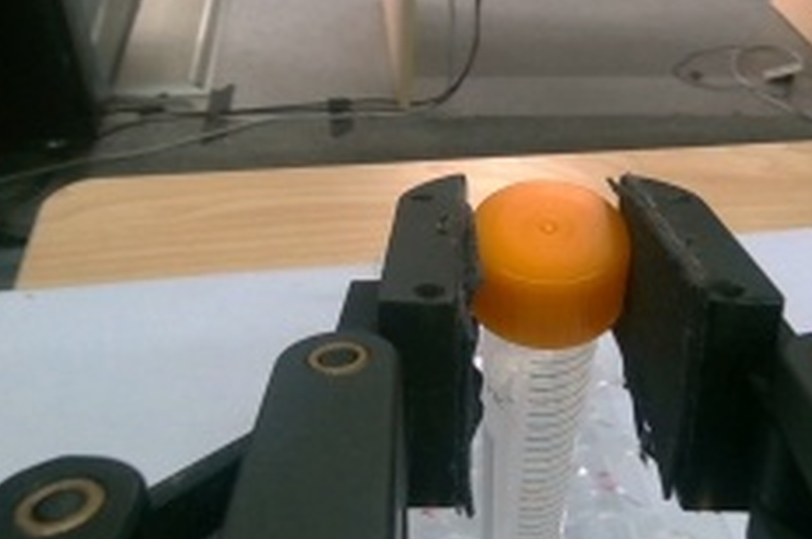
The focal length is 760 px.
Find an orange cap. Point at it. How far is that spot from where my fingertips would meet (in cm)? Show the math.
Where the fingertips would meet: at (532, 244), depth ≈ 11.2 cm
Orange cap: at (551, 229), depth ≈ 9.6 cm
Forward = object depth - fingertip depth = 9.6 - 11.2 = -1.6 cm
Right of the fingertips ≈ 0.1 cm
Down from the fingertips ≈ -0.2 cm
Total distance = √(forward² + right² + down²) = √((-1.6)² + 0.1² + (-0.2)²) = 1.6 cm
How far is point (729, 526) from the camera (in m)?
0.267
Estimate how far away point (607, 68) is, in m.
1.839
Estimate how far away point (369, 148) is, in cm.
151.7
